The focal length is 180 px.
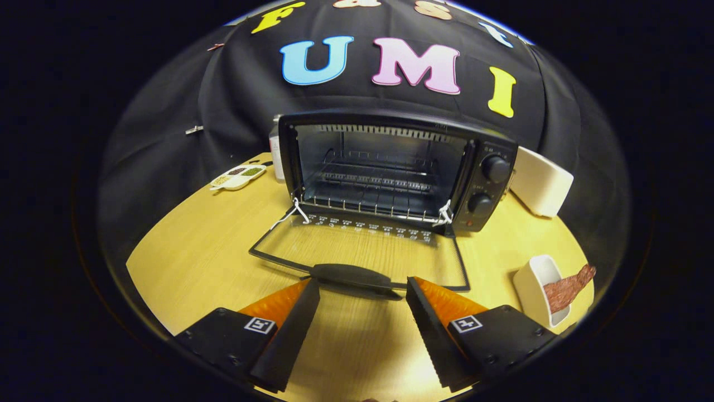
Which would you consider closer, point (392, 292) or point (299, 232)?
point (392, 292)

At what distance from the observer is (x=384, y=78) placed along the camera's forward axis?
532 millimetres

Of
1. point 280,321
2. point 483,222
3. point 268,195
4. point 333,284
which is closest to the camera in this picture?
point 280,321

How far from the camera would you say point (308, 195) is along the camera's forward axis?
30.0cm

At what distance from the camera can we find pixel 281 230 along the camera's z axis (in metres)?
0.29

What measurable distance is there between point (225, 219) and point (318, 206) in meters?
0.22

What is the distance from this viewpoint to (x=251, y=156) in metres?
0.69

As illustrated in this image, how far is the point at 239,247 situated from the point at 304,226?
0.12 metres

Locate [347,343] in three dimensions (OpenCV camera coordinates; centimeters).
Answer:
(-1.6, 16.0, 13.7)

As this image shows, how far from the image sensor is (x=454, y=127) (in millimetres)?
175

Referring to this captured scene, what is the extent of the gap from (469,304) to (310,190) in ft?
0.96

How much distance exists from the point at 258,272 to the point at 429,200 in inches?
12.00

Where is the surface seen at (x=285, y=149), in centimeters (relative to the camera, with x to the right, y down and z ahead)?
(-10.9, -9.6, 23.3)

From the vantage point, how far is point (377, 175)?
1.178 feet

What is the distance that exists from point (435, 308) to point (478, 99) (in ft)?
2.85

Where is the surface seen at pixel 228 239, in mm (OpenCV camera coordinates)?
(-237, 64, 258)

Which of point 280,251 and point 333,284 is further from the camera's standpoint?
point 280,251

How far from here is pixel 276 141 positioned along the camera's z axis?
33.7cm

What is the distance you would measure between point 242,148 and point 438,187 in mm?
800

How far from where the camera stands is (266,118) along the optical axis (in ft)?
1.97

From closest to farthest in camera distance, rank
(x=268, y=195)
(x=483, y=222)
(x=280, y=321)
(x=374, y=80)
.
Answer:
(x=280, y=321) → (x=483, y=222) → (x=268, y=195) → (x=374, y=80)

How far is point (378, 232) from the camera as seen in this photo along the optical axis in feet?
0.94

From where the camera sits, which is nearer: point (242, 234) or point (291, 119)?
point (291, 119)
